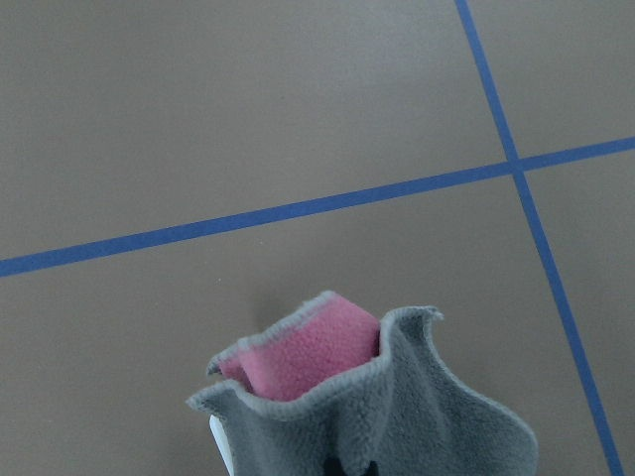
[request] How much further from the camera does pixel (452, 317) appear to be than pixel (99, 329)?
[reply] around 4.1 centimeters
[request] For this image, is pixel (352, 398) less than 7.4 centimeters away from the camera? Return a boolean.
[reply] false
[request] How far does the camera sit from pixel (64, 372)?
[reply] around 26.7 centimeters
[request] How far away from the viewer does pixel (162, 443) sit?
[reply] around 26.8 centimeters
